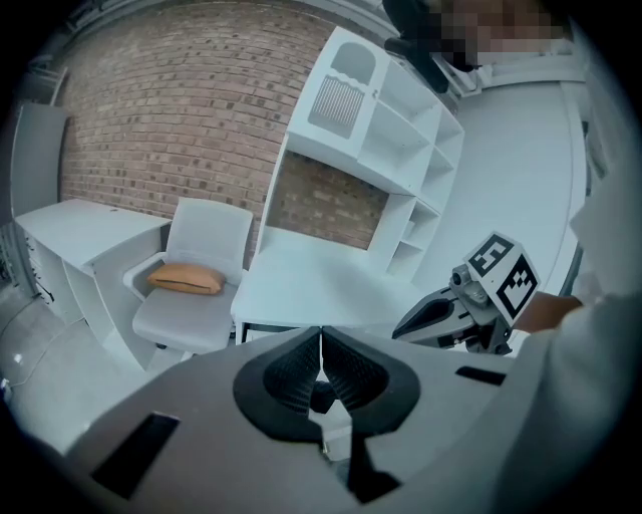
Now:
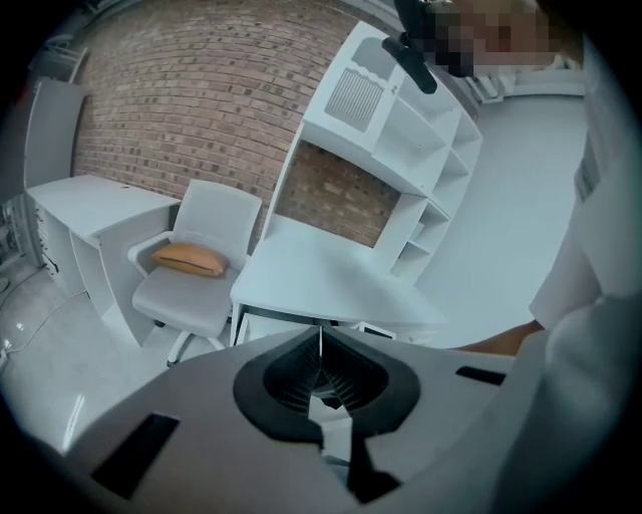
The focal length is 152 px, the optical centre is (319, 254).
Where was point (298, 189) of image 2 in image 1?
[287, 199]
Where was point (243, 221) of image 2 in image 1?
[235, 236]
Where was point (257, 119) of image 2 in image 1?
[241, 133]
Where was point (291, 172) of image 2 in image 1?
[279, 182]
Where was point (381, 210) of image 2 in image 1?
[371, 212]
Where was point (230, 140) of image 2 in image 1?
[215, 155]
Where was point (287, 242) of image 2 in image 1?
[282, 253]
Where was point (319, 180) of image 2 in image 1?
[308, 188]
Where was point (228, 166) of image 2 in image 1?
[215, 181]
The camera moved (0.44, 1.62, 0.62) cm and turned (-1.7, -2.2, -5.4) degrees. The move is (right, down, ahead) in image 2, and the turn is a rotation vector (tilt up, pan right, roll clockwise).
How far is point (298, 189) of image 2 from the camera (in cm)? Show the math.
In image 1: (287, 199)
Lens distortion: small
Without the rotation = (287, 199) rotated by (1.7, 2.2, 5.4) degrees = (298, 192)
Parallax in y = 192 - 189 = 3 px, too small to triangulate
Depth ~ 82.6 cm
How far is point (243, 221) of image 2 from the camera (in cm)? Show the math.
In image 1: (235, 236)
Lens distortion: small
Without the rotation = (235, 236) rotated by (1.7, 2.2, 5.4) degrees = (244, 224)
Parallax in y = 224 - 221 = 3 px, too small to triangulate
Depth ~ 75.9 cm
